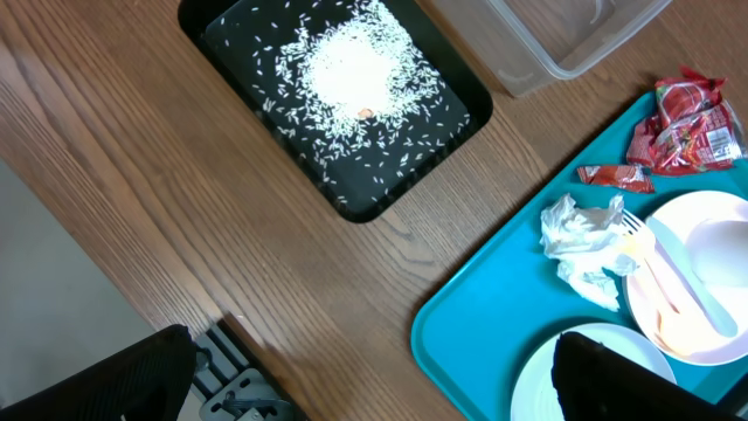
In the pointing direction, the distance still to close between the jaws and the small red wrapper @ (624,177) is 29.8 centimeters.
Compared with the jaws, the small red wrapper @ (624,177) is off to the right.
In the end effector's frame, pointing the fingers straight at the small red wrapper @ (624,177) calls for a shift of 26.0 centimeters to the right and 6.8 centimeters down.
